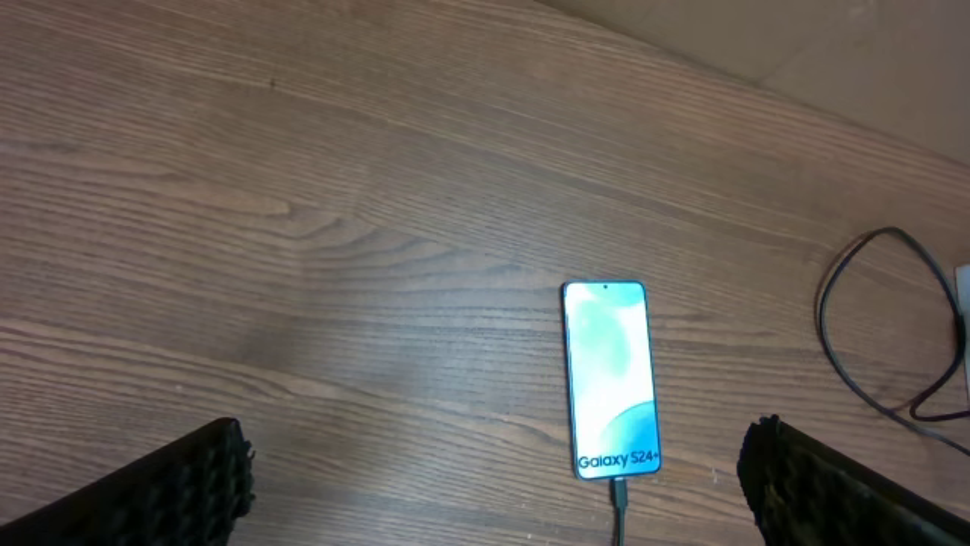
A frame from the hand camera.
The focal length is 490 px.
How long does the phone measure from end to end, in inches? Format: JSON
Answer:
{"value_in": 6.2}
